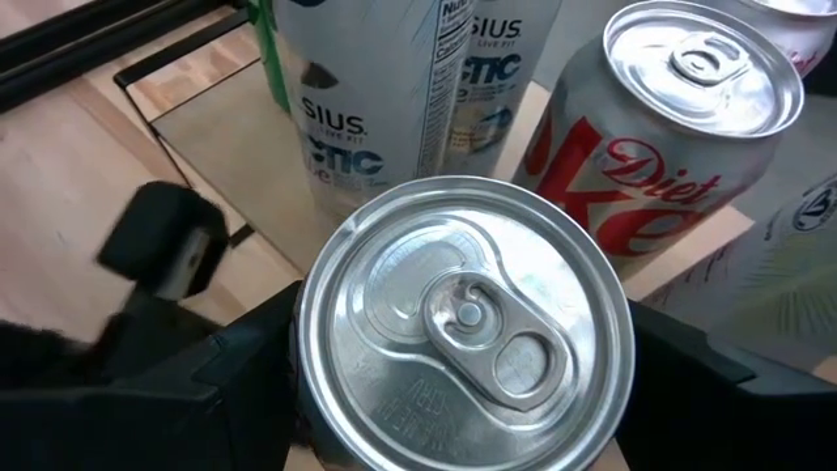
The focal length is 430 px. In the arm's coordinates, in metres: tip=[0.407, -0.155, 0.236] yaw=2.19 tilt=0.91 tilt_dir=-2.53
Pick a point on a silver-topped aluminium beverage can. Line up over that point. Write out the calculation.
Silver-topped aluminium beverage can: pixel (466, 321)
Spot straight below the gripper: (456, 303)
Offset right in the image: about -0.002 m
Offset up in the image: about -0.017 m
Image right, in the arm's axes = (cos(yaw), sin(yaw)) = (cos(2.19), sin(2.19)) = (-0.580, 0.814)
Image up, in the arm's axes = (-sin(yaw), cos(yaw)) = (-0.814, -0.580)
Move = offset right * image right + offset up * image up = -0.002 * (-0.580, 0.814) + (-0.017) * (-0.814, -0.580) = (0.015, 0.008) m
Goal = tip + move = (0.407, -0.155) + (0.015, 0.008) = (0.422, -0.147) m
Length of the move = sqrt(0.015^2 + 0.008^2) = 0.017 m
Lined up before the move (within 0.02 m)? 0.017 < 0.02, so yes
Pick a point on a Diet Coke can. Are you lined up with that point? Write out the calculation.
Diet Coke can: pixel (667, 118)
Spot straight below the gripper: (456, 303)
Offset right in the image: about 0.052 m
Offset up in the image: about 0.038 m
Image right, in the arm's axes = (cos(yaw), sin(yaw)) = (cos(2.19), sin(2.19)) = (-0.580, 0.814)
Image up, in the arm's axes = (-sin(yaw), cos(yaw)) = (-0.814, -0.580)
Move = offset right * image right + offset up * image up = 0.052 * (-0.580, 0.814) + 0.038 * (-0.814, -0.580) = (-0.061, 0.020) m
Goal = tip + move = (0.407, -0.155) + (-0.061, 0.020) = (0.346, -0.135) m
Length of the move = sqrt((-0.061)^2 + 0.020^2) = 0.064 m
Lined up (within 0.02 m)? 0.064 >= 0.02, so no
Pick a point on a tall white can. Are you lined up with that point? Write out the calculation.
Tall white can: pixel (379, 90)
Spot straight below the gripper: (456, 303)
Offset right in the image: about -0.020 m
Offset up in the image: about 0.046 m
Image right, in the arm's axes = (cos(yaw), sin(yaw)) = (cos(2.19), sin(2.19)) = (-0.580, 0.814)
Image up, in the arm's axes = (-sin(yaw), cos(yaw)) = (-0.814, -0.580)
Move = offset right * image right + offset up * image up = -0.020 * (-0.580, 0.814) + 0.046 * (-0.814, -0.580) = (-0.026, -0.043) m
Goal = tip + move = (0.407, -0.155) + (-0.026, -0.043) = (0.381, -0.198) m
Length of the move = sqrt((-0.026)^2 + (-0.043)^2) = 0.050 m
Lined up (within 0.02 m)? 0.050 >= 0.02, so no
